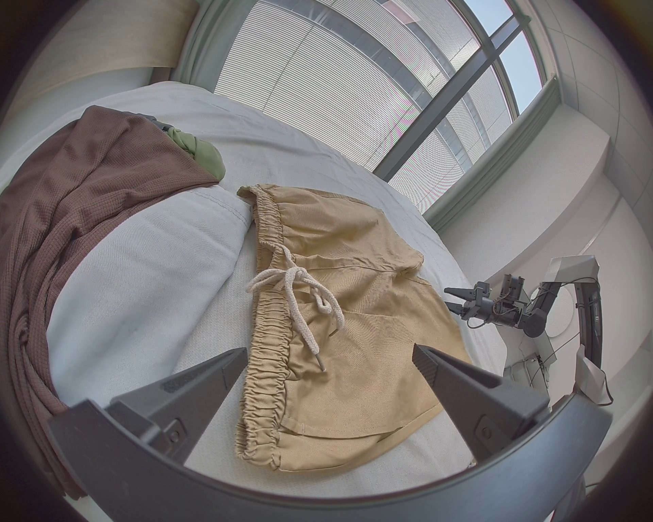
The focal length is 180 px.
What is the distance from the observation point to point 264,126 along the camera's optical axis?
541 mm

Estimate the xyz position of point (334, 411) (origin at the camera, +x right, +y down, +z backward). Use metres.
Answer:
(0.008, 0.140, -0.134)

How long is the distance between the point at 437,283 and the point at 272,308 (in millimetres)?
516

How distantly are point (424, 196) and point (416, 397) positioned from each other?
72.52 inches

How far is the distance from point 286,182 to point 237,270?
0.247m

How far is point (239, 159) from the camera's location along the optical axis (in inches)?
11.90

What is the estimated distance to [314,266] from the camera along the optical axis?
0.218 meters

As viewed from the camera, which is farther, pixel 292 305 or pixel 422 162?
pixel 422 162

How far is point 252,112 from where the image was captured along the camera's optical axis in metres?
0.631

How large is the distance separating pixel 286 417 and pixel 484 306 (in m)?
0.497

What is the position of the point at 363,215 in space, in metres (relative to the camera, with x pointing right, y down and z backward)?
(0.082, -0.102, -0.374)

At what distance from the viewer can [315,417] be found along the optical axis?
0.400 ft

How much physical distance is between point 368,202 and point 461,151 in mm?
1523

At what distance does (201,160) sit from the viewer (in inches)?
7.62

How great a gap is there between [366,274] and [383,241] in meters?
0.178

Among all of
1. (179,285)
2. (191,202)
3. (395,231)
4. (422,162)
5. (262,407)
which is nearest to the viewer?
(262,407)

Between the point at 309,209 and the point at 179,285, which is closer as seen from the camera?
the point at 179,285

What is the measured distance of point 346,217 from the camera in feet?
0.973

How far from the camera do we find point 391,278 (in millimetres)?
307

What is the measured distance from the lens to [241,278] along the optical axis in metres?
0.171

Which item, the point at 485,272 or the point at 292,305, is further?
the point at 485,272

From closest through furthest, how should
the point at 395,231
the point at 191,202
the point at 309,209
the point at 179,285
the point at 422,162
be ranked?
the point at 179,285, the point at 191,202, the point at 309,209, the point at 395,231, the point at 422,162

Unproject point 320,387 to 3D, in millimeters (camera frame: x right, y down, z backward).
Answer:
(-5, 118, -144)
